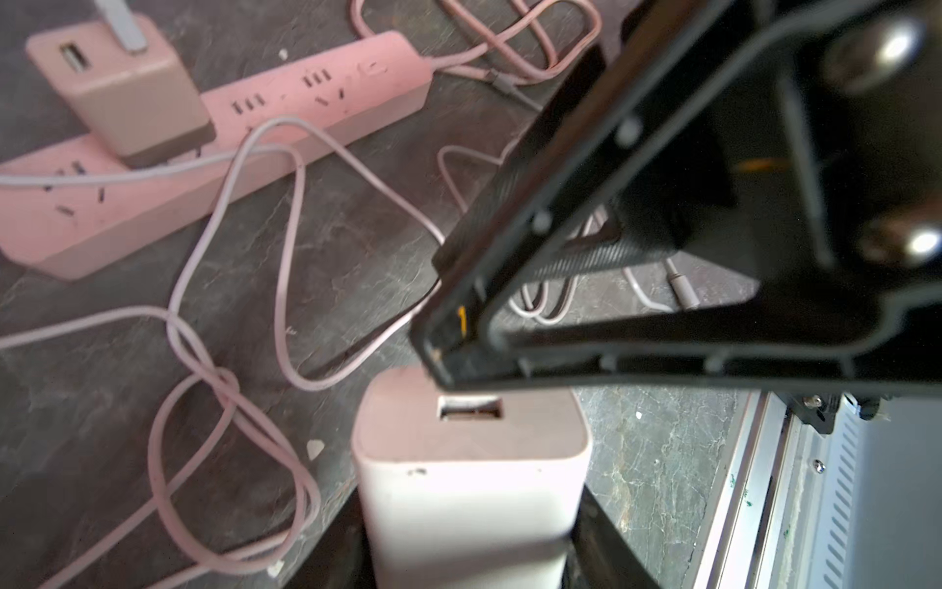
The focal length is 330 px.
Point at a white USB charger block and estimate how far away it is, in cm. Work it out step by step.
Position in the image: (472, 460)
Endpoints: (356, 477), (586, 477)
Size in pixels = 586 - 356 = 230 px
True size: about 4.2 cm
Distance from the camera = focal length * true size / size in pixels = 330 * 4.2 / 230 = 6.0 cm
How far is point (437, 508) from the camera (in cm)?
6.1
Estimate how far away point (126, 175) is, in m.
0.149
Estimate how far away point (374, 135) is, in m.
0.234
